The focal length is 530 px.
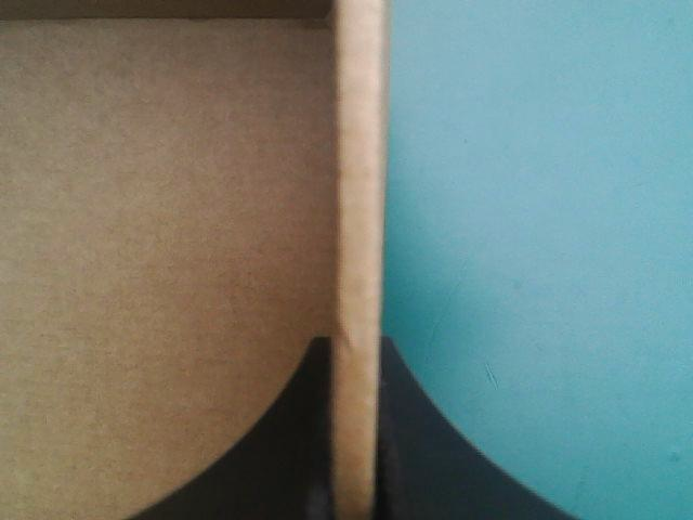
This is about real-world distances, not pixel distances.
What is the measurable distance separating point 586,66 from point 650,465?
0.152m

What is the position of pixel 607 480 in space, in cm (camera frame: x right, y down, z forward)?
(10.0, 9.3, 20.5)

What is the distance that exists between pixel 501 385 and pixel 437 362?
0.084 feet

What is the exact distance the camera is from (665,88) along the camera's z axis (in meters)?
0.198

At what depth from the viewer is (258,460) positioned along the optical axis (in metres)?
0.072

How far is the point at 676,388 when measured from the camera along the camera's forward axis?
202mm

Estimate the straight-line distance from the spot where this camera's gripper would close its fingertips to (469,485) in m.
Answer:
0.057

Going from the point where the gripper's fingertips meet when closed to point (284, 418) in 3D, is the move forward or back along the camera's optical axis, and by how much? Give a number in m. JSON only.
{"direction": "back", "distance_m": 0.038}

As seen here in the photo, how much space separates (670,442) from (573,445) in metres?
0.036

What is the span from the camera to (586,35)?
0.199m

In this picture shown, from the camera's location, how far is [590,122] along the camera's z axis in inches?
7.92

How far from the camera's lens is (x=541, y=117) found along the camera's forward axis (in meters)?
0.202

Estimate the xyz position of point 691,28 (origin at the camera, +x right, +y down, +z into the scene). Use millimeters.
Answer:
(126, -75, 197)

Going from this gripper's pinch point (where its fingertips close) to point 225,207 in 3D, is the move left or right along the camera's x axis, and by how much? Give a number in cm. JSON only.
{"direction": "left", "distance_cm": 3.8}

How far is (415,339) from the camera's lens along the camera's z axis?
0.689 feet

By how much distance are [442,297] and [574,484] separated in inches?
3.42

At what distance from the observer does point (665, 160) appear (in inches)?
7.87

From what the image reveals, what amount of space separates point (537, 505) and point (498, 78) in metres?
0.170

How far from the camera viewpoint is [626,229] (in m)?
0.202

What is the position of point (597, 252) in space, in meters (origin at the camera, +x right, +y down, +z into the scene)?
(0.095, 0.007, 0.203)

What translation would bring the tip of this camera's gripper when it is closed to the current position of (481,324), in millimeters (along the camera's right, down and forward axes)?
(51, 3, 85)

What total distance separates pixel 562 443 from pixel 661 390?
0.136ft
